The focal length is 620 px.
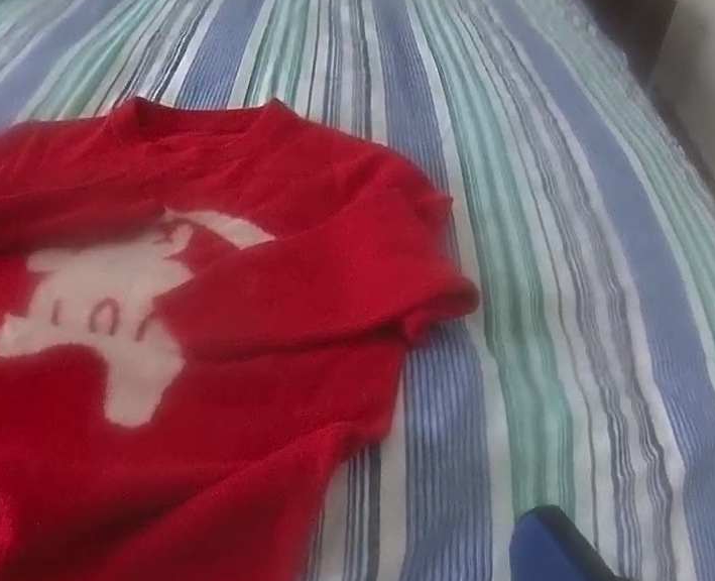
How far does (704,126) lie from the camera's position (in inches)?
63.33

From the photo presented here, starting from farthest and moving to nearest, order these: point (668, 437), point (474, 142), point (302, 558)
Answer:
point (474, 142)
point (668, 437)
point (302, 558)

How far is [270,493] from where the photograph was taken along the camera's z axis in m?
0.28

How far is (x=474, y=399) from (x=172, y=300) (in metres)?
0.20

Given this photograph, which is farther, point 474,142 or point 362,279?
point 474,142

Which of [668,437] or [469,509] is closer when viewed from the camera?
[469,509]

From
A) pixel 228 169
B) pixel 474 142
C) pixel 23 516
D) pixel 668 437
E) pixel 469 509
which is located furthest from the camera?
pixel 474 142

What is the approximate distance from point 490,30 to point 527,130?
0.28 m

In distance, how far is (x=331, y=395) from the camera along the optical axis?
13.92 inches

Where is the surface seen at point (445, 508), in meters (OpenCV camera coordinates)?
(0.051, 0.117, 0.321)

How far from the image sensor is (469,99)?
2.058 feet

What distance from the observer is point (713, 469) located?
369 mm

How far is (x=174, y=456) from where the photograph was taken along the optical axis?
30.4 cm

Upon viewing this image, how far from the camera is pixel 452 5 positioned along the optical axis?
0.86 meters

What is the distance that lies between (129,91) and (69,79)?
0.07 meters

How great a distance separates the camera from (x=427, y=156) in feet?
1.78

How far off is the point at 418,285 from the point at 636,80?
2.162 ft

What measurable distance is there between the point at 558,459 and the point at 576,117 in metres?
0.42

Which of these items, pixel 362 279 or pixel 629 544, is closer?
pixel 629 544

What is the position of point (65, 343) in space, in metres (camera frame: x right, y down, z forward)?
(-0.167, 0.030, 0.327)

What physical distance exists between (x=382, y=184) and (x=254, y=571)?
0.31 metres

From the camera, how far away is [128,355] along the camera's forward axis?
1.118 feet

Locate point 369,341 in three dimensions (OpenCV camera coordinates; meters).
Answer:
(0.008, 0.031, 0.385)
